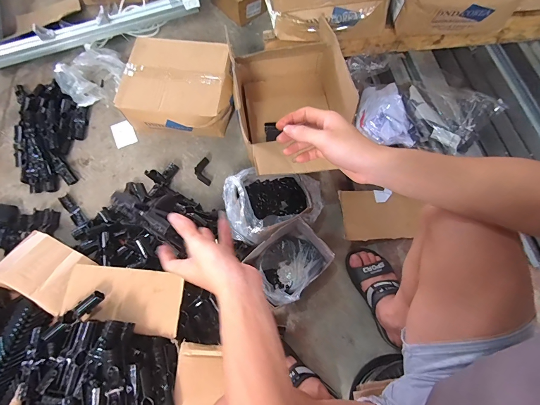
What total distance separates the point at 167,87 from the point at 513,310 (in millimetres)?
932

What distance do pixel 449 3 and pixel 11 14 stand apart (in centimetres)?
155.5

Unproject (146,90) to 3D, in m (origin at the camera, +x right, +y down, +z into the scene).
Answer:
(-0.368, -0.334, 0.870)

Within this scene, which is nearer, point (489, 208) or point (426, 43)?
point (489, 208)

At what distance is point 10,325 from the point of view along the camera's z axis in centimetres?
74.9

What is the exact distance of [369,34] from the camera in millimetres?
876

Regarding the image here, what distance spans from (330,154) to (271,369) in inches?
10.04

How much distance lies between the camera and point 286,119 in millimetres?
423

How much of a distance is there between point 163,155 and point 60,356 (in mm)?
578

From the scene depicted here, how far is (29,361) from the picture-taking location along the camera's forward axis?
594mm

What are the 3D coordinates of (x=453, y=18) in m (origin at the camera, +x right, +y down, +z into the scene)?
(0.510, -0.510, 0.809)

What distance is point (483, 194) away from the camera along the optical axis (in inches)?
13.63

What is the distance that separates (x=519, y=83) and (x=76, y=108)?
1.43 metres

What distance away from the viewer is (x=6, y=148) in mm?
947

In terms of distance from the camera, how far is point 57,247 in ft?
2.40

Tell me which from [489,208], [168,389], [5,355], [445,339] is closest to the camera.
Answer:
[489,208]

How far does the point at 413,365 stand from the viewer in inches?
20.11

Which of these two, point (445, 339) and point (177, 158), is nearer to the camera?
point (445, 339)

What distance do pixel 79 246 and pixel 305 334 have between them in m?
0.64

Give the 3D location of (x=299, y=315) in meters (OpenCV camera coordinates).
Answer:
(0.077, 0.296, 0.760)

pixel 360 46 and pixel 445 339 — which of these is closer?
pixel 445 339

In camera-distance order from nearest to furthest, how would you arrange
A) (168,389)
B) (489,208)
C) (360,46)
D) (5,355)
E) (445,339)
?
1. (489,208)
2. (445,339)
3. (168,389)
4. (5,355)
5. (360,46)

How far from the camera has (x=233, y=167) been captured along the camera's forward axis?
0.93 m
